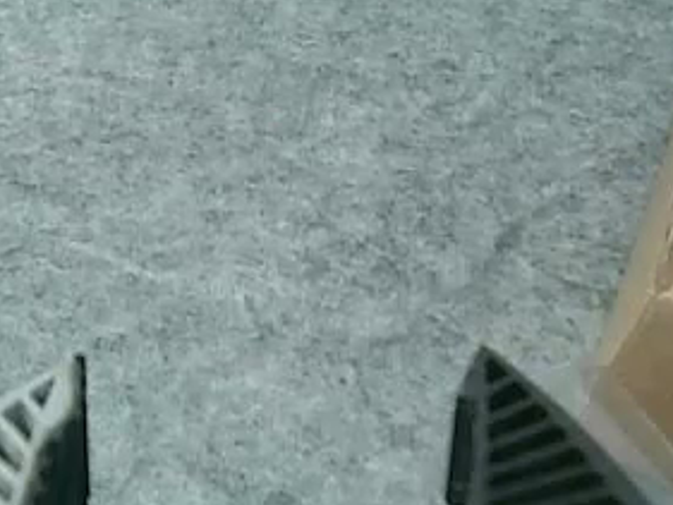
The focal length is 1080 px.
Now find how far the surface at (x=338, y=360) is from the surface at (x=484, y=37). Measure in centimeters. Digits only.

14.0

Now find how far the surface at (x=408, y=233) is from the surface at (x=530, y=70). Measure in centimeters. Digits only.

8.4

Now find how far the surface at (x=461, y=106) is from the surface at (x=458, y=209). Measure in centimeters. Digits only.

4.2

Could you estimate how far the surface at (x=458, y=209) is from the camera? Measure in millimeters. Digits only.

310

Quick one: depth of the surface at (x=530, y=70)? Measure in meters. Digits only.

0.351

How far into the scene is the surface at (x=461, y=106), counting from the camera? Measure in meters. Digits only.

0.336

